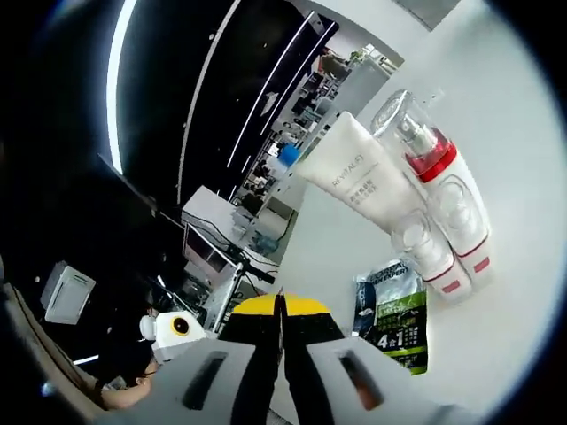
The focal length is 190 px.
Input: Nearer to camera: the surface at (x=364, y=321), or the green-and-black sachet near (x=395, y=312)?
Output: Pretty sure it's the green-and-black sachet near (x=395, y=312).
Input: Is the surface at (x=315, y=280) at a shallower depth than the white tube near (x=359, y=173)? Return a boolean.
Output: false
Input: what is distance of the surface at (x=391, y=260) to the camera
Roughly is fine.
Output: Its depth is about 23 centimetres.
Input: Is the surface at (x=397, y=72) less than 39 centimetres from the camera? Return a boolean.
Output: false
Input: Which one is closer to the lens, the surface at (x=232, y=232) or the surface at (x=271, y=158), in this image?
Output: The surface at (x=271, y=158) is closer.
